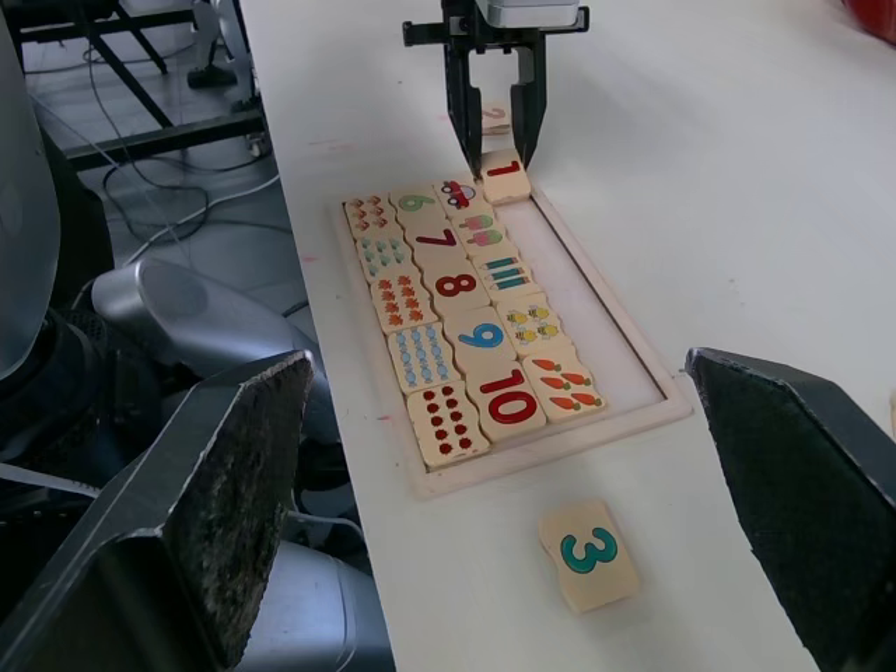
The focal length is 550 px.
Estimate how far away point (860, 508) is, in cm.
6.1
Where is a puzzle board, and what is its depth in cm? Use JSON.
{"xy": [595, 384], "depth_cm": 25.1}
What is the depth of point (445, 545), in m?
0.206
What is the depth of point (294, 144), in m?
0.382
